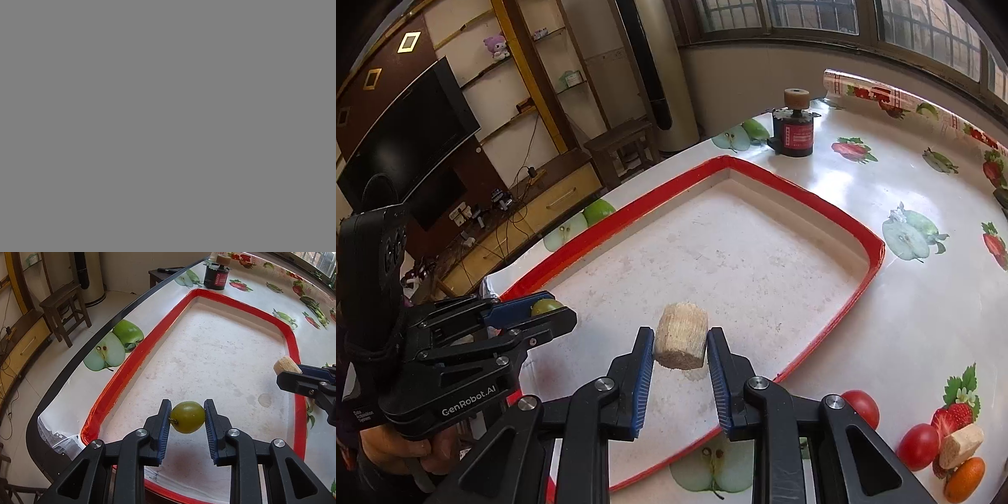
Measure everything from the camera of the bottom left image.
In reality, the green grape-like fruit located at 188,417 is 27 mm wide.
